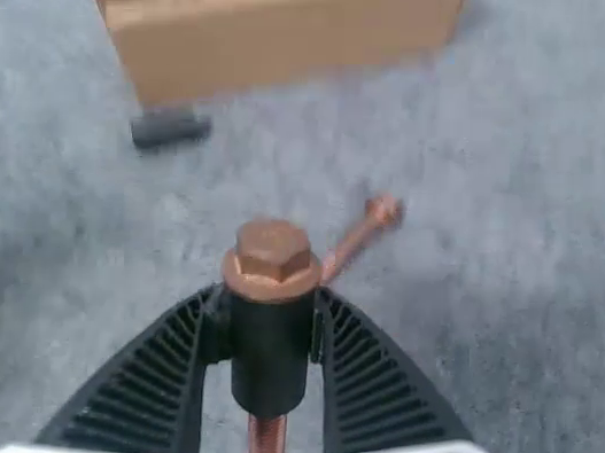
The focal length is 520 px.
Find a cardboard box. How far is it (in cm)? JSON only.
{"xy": [209, 15], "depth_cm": 25.4}
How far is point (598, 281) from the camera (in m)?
0.252
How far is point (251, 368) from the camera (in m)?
0.121
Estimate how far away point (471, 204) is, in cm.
27.4
